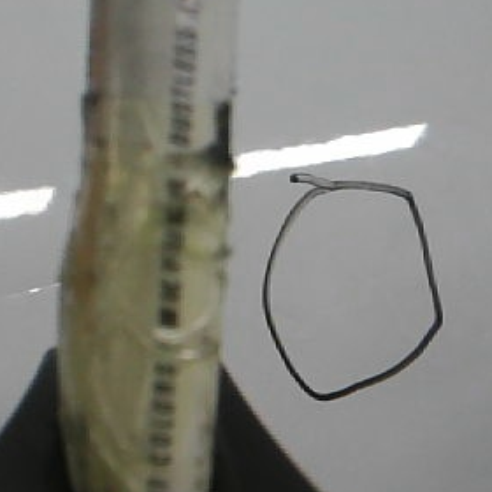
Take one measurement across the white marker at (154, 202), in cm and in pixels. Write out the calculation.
True span ≈ 1.3 cm
Edge pixels: (78, 197), (228, 207)
Span in pixels = √((228 − 78)² + (207 − 197)²) = 150 px
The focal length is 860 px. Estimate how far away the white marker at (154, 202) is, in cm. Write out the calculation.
Depth = focal length × true span ÷ span in pixels = 860 × 1.3 ÷ 150 = 7.5 cm
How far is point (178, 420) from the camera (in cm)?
7.1
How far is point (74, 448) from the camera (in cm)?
7.6
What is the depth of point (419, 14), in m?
0.41
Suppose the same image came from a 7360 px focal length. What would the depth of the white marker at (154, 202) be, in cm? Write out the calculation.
Depth = focal length × true span ÷ span in pixels = 7360 × 1.3 ÷ 150 = 63.8 cm
